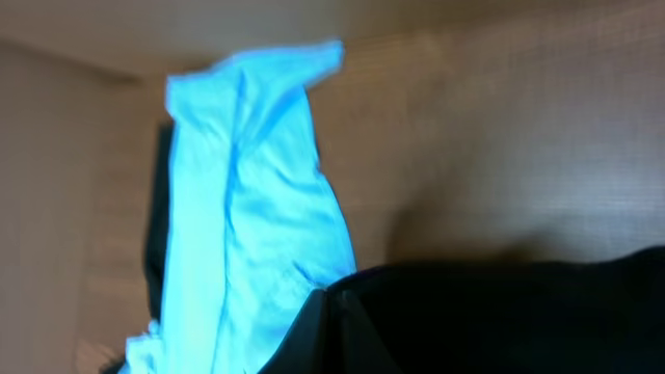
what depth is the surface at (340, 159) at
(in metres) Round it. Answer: 0.34
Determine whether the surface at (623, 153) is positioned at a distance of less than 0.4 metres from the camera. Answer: yes
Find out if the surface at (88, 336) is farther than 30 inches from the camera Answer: no
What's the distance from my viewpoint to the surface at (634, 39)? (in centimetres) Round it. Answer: 25
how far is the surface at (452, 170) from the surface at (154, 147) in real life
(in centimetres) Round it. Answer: 38
